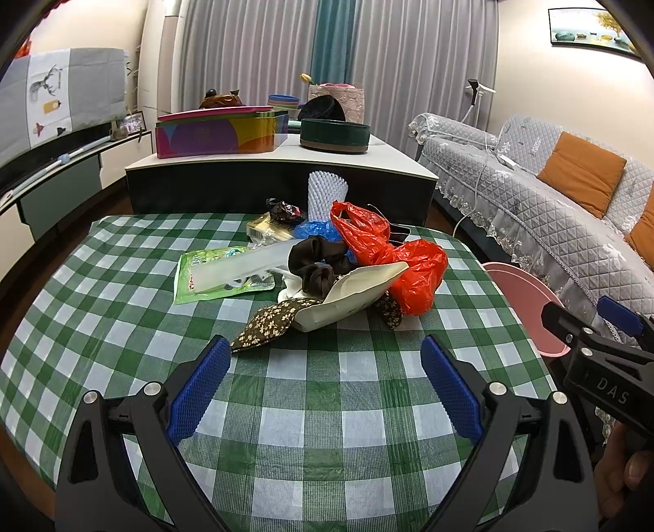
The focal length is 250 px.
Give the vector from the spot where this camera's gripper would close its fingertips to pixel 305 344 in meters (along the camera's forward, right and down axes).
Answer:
(0.088, -0.019, 0.035)

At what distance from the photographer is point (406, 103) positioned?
1825mm

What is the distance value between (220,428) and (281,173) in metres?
0.353

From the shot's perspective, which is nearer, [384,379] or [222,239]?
[384,379]

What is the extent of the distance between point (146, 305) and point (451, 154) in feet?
4.735

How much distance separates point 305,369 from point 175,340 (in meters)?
0.125

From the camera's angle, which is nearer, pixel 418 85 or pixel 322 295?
pixel 322 295

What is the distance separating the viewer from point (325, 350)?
0.216 metres

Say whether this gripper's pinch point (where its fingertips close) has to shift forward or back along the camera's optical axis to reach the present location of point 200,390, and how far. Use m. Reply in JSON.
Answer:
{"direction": "back", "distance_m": 0.055}

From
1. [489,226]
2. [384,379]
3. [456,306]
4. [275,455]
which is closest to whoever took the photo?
[275,455]

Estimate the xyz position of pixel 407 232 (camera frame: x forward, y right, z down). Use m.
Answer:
(0.339, 0.113, -0.049)

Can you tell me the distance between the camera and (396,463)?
135mm

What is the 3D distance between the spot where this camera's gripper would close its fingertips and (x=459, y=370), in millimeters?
72

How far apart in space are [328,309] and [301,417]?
0.282ft

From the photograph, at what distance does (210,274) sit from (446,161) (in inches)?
54.87

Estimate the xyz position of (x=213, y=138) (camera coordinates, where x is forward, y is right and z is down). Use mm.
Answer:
(365, -197, -223)

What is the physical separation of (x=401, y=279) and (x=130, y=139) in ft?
5.853

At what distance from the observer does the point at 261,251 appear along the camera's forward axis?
27.7cm

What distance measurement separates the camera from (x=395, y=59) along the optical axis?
157.1cm

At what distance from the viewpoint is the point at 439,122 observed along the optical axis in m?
1.437

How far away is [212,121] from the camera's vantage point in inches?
13.55

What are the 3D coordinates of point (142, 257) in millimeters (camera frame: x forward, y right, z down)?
(288, -264, -13)

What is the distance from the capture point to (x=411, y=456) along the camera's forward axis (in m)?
0.138

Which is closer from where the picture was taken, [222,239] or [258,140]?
[222,239]

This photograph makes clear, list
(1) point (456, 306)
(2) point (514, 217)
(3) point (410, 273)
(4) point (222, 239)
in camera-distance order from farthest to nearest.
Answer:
(2) point (514, 217)
(4) point (222, 239)
(1) point (456, 306)
(3) point (410, 273)

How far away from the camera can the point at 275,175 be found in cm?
37.7

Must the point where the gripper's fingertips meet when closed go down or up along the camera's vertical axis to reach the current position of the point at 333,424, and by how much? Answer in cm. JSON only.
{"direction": "down", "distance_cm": 8.1}
